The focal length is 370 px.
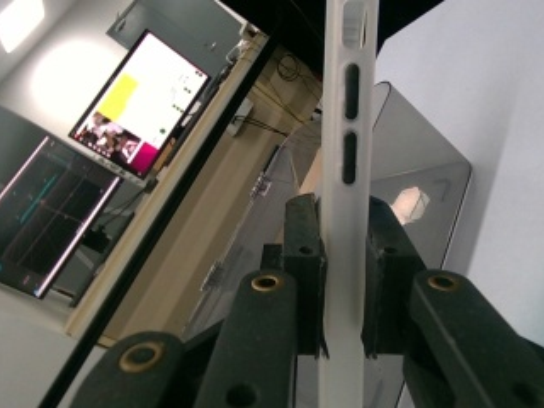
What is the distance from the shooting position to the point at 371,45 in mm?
79

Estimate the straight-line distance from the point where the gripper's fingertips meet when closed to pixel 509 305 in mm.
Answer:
152

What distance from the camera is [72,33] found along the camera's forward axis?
155.30 inches

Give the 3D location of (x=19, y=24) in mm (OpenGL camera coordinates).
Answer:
(-2409, 1719, -3684)

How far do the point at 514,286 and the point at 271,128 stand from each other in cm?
151.1

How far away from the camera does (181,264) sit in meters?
1.458

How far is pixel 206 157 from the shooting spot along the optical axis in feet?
3.851

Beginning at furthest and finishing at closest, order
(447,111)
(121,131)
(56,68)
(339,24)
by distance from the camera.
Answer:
(56,68), (121,131), (447,111), (339,24)

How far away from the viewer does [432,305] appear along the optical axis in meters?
0.063

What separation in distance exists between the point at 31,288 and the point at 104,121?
0.754 metres

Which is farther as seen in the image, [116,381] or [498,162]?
[498,162]

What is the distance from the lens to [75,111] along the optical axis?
3863 millimetres

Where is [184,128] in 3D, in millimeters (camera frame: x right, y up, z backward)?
(-416, 363, -1803)

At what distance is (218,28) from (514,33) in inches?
195.24

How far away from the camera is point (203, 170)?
1514 millimetres

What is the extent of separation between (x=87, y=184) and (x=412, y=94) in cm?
157.9

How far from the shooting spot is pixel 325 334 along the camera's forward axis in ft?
0.282

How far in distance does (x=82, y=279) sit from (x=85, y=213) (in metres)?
0.561

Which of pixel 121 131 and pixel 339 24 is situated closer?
pixel 339 24

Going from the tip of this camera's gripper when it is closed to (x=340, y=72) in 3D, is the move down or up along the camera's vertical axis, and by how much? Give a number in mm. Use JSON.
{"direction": "up", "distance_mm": 36}

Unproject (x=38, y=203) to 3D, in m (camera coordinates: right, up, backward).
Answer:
(-0.965, 0.003, -1.588)

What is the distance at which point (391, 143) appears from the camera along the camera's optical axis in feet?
0.789

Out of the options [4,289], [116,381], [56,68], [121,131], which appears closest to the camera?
[116,381]

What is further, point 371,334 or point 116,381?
point 371,334

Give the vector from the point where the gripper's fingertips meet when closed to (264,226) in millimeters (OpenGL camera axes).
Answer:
(-24, -16, -266)

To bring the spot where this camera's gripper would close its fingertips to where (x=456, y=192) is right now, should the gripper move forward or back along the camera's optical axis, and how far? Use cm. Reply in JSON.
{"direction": "forward", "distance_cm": 15.2}

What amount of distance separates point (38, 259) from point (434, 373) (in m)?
1.820
